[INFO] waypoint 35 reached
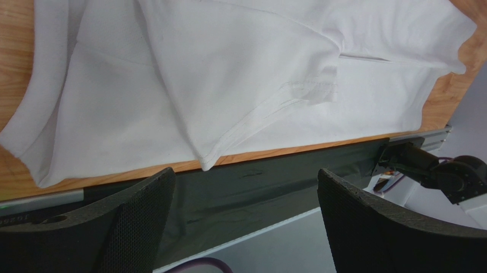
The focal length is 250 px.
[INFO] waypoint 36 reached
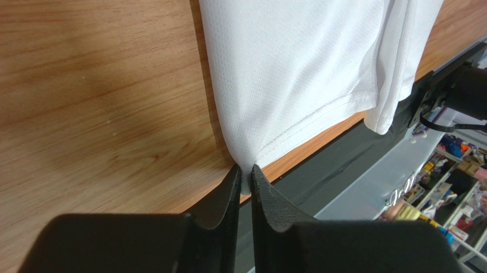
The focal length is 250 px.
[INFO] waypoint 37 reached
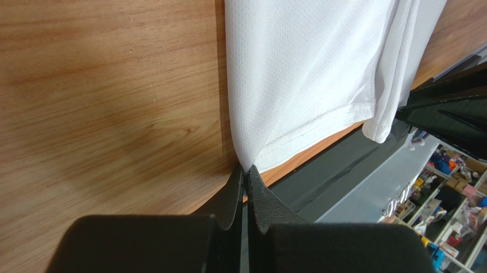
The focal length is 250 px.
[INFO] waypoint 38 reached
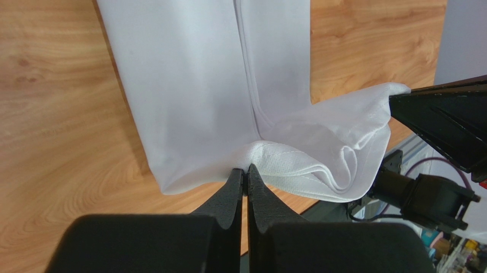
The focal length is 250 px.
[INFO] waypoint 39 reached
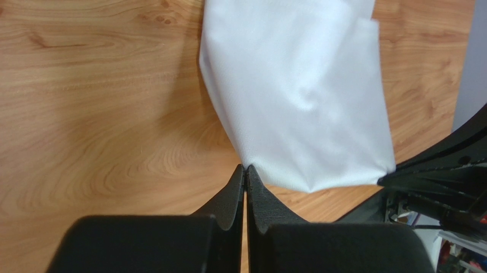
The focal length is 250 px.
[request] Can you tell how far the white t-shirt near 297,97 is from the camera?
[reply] 9.2 inches
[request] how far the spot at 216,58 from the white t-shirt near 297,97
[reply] 3.5 inches
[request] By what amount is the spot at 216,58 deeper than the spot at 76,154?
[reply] 1.2 inches
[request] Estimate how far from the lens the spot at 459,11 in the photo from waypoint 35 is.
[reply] 15.1 inches
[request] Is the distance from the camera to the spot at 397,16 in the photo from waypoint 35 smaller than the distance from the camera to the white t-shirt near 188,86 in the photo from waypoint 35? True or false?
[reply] False
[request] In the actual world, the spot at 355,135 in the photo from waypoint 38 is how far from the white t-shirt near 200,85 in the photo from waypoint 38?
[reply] 5.6 inches
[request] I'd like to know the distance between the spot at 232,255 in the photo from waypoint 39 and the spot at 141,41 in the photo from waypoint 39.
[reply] 6.3 inches
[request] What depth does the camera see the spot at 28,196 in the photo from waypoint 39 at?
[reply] 5.8 inches
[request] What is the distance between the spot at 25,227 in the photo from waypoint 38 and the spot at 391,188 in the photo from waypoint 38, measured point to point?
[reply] 20.0 inches
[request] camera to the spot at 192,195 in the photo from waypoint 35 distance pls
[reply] 9.7 inches
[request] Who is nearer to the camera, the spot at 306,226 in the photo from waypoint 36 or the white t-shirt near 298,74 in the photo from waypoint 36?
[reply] The spot at 306,226 in the photo from waypoint 36
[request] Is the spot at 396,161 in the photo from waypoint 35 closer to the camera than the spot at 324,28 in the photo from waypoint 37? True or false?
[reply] False
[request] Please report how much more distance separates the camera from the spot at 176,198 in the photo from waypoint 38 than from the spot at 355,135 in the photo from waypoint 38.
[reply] 2.9 inches
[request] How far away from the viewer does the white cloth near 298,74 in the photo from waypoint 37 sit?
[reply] 5.4 inches
